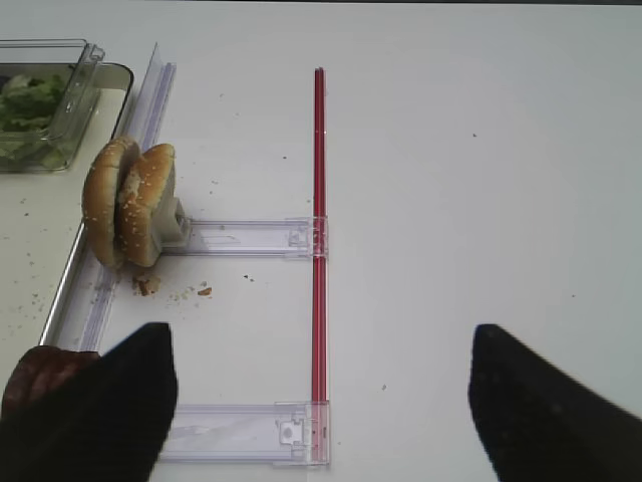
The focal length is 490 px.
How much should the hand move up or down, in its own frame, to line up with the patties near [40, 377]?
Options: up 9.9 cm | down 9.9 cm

down 9.9 cm

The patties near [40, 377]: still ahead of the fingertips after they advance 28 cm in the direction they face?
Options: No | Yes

No

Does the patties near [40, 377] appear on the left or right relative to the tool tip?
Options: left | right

left

